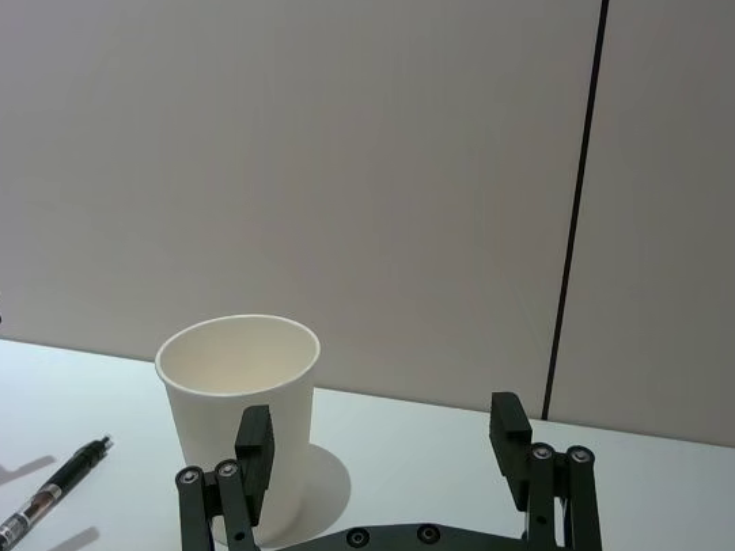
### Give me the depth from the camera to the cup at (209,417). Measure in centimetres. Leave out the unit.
26.5

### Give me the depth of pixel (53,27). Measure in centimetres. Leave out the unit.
40.3

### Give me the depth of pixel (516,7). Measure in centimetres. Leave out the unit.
32.9

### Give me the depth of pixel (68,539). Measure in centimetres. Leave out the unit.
32.4

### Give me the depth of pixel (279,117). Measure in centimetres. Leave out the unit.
39.1

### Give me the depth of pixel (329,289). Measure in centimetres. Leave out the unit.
43.8

